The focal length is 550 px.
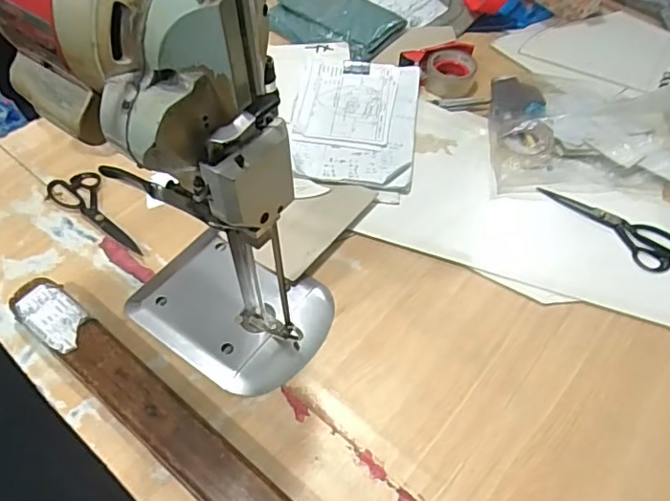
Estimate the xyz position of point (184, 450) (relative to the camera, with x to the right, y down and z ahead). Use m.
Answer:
(-0.163, 0.217, 0.597)

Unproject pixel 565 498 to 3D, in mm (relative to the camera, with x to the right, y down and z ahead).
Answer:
(256, 276, 615)

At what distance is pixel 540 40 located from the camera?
1.139m

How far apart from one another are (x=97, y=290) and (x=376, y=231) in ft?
1.346

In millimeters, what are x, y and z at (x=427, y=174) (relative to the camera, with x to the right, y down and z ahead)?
(152, -125, 910)

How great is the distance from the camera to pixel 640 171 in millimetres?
904

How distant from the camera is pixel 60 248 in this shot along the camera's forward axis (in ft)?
2.697

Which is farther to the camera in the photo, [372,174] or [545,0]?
[545,0]

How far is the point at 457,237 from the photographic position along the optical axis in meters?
0.845

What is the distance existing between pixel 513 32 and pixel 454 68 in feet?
0.754

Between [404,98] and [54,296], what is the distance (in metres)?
0.656

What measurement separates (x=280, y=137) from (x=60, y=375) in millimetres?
478

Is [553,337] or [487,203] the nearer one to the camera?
[553,337]

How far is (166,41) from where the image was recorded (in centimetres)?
35.7

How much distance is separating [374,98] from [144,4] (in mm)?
672

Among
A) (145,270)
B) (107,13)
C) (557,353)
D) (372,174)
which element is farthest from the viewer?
(372,174)

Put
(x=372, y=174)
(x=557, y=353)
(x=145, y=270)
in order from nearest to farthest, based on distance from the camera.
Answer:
(x=557, y=353), (x=145, y=270), (x=372, y=174)

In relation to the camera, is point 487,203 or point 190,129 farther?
point 487,203

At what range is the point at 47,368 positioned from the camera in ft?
2.328

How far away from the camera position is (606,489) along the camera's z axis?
0.620 m

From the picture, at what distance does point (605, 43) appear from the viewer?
3.701 ft

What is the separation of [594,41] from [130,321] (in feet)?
3.405

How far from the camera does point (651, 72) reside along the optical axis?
105.8cm
